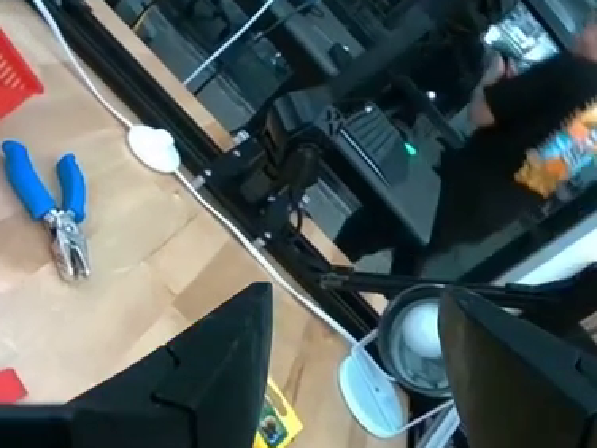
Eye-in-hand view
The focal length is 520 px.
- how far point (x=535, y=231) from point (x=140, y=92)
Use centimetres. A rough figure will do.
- 344cm.
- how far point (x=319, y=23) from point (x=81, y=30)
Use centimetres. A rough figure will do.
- 67cm.
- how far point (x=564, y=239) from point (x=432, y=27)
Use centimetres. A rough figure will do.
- 327cm.
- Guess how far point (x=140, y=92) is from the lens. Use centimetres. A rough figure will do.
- 67cm.
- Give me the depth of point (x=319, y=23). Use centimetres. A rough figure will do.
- 120cm.
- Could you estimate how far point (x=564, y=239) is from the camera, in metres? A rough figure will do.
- 3.38m.
